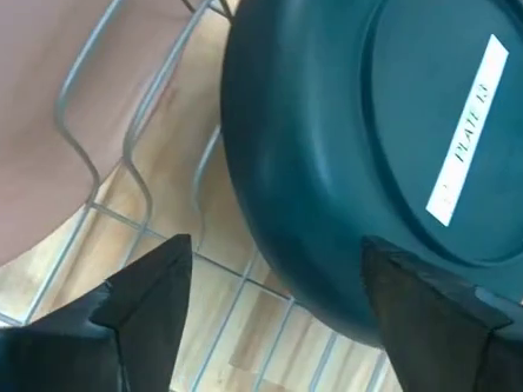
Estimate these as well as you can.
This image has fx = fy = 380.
Estimate how far the dark teal plate seen at x=394, y=155 sits to the left or right of the gripper tips.
That's 1.6 in to the right.
My hand camera: how far up or down to the dark teal plate seen at x=394, y=155 from my aim?
Approximately 0.8 in up.
How far forward along the tool axis does the dark teal plate seen at x=394, y=155 sit relative to the gripper's fingertips?
About 1.0 in, forward only.
